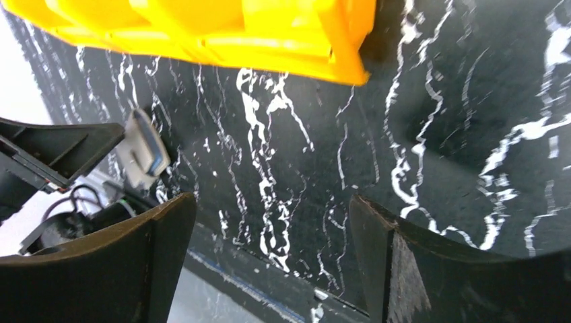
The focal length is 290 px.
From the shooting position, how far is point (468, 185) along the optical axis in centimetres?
17.5

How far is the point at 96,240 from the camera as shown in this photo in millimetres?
84

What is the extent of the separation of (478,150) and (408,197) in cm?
5.4

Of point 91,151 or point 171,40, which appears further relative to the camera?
point 91,151

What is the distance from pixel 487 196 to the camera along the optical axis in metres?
0.171

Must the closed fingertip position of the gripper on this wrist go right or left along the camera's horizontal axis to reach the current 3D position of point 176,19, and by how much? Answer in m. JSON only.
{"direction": "left", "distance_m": 0.059}

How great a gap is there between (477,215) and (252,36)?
0.173 m

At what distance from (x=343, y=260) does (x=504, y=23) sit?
207 mm

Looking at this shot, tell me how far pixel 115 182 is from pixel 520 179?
1.914 ft

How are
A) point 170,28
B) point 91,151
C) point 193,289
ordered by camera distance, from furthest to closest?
point 193,289 > point 91,151 > point 170,28

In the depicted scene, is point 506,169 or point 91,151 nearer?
point 506,169

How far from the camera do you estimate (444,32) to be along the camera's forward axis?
0.151 metres

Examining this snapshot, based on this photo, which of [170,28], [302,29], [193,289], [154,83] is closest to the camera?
[302,29]

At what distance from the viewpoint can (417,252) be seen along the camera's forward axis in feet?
0.245

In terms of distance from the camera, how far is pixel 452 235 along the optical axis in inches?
7.62

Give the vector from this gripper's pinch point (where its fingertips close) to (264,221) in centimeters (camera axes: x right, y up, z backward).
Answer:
(-1.5, -4.3, -16.2)

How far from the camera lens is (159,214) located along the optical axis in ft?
0.355

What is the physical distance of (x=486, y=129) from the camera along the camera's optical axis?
0.158 metres

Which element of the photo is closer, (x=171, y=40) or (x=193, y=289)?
(x=171, y=40)

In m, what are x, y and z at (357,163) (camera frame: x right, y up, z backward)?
(0.053, 0.001, -0.215)

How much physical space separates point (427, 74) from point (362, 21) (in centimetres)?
4.9

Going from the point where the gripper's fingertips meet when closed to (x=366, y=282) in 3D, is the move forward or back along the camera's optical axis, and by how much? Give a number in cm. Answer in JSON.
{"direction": "back", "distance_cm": 2.9}

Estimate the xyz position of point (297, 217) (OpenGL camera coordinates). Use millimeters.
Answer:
(11, -50, -277)

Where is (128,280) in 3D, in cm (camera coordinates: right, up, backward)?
(-4.6, -3.4, -8.5)

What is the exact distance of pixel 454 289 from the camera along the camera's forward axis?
58mm

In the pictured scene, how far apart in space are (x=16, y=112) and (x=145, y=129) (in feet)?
1.384

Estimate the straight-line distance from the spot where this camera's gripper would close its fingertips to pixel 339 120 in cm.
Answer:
9.0
